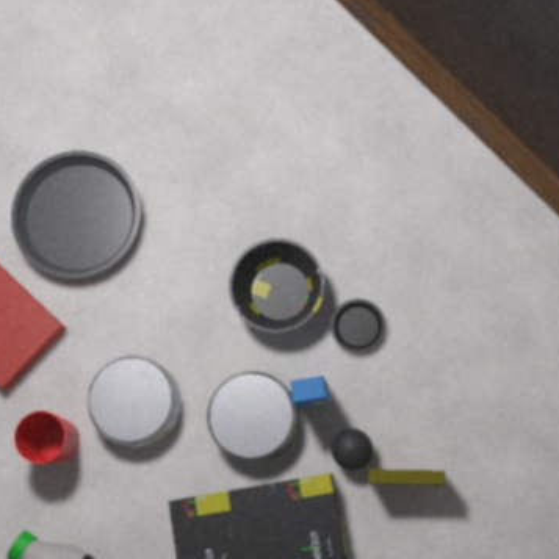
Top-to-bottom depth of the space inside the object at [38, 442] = 59 mm
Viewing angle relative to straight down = 12 deg
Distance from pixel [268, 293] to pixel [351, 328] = 88 mm
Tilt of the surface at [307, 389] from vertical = 90 deg
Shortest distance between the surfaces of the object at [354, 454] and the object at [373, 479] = 5 mm
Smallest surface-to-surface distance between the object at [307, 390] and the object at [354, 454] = 28 mm
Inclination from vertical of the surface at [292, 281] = 90 deg
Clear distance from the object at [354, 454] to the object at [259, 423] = 36 mm
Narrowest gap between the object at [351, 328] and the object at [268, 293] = 22 mm
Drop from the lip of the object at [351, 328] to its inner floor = 6 mm
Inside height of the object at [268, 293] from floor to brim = 36 mm
